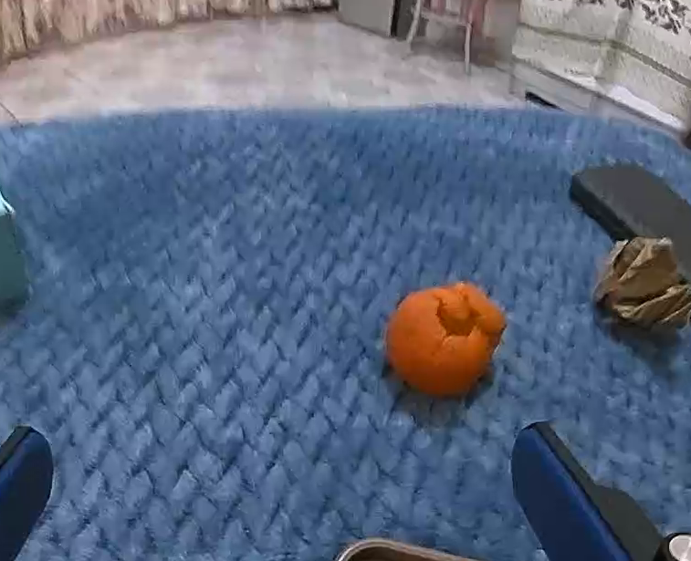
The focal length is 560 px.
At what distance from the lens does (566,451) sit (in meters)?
0.10

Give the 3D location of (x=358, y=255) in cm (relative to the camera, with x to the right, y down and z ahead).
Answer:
(0.6, -1.1, 26.3)

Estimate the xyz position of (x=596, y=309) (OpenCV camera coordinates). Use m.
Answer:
(0.125, 0.014, 0.261)

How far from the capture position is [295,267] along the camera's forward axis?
0.819 ft

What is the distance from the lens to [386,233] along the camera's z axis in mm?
281

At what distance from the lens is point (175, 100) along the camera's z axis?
5.552 ft

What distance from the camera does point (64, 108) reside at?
158.0cm

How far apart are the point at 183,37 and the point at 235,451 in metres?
2.46

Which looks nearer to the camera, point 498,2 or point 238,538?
point 238,538

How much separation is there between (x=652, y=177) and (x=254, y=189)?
0.893ft

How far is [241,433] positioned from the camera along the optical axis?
182 millimetres

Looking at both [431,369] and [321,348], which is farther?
[321,348]

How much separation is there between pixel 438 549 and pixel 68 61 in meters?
2.32

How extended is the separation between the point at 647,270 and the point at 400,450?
0.480 feet

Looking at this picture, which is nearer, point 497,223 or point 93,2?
point 497,223

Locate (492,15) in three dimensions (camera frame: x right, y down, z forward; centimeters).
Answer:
(70.0, -119.8, 232.9)

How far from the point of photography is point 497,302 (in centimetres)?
25.5

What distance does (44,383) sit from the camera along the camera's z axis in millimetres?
182

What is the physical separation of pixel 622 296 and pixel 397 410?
0.13 m

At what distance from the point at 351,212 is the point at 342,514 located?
16.4 cm

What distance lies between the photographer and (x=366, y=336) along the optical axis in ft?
0.74

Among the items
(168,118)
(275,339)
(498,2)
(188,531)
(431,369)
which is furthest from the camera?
(498,2)

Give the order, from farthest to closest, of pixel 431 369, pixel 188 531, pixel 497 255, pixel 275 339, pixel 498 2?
pixel 498 2 > pixel 497 255 > pixel 275 339 > pixel 431 369 > pixel 188 531
